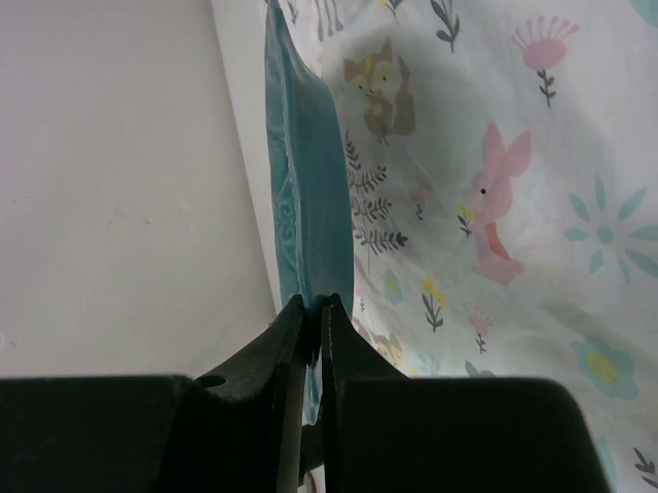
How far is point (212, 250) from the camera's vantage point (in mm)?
751

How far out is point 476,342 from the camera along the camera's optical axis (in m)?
0.23

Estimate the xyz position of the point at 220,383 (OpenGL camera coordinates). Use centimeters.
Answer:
(-1.9, -2.3, -7.1)

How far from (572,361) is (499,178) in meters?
0.08

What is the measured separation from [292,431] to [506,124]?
14.9cm

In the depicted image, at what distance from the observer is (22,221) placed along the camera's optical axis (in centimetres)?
61.7

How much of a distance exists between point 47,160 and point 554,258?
0.69m

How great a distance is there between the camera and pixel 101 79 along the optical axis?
1.955 ft

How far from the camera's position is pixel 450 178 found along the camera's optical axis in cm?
20.8

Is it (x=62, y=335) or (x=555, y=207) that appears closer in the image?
(x=555, y=207)

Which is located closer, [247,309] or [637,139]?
[637,139]

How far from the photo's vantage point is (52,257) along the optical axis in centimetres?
65.0

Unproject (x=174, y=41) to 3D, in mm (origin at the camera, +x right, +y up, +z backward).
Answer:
(-240, 318, -615)

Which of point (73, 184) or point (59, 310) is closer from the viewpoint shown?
point (73, 184)

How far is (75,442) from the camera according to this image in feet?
0.10

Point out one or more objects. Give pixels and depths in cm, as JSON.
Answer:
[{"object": "teal plate", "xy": [303, 185], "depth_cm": 12.7}]

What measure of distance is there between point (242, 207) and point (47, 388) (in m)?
0.73

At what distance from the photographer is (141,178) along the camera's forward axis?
66.3 centimetres
